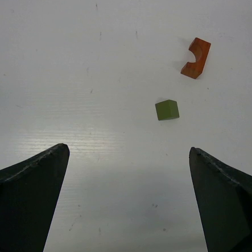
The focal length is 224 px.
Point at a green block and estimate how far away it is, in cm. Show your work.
Position in the image: (166, 110)
Endpoints: (156, 112), (177, 108)
Size in pixels = sqrt((177 - 156)^2 + (112 - 108)^2) = 21 px
True size: about 3.6 cm
Depth = focal length * true size / size in pixels = 224 * 3.6 / 21 = 38.4 cm
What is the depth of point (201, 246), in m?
0.355
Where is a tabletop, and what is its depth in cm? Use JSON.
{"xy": [39, 73], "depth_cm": 36.4}
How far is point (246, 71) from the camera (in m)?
0.419
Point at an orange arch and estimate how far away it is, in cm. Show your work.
Position in the image: (198, 56)
Endpoints: (189, 77), (203, 39)
Size in pixels = sqrt((203 - 189)^2 + (77 - 39)^2) = 40 px
True size: about 6.6 cm
Depth = focal length * true size / size in pixels = 224 * 6.6 / 40 = 37.0 cm
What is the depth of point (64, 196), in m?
0.339
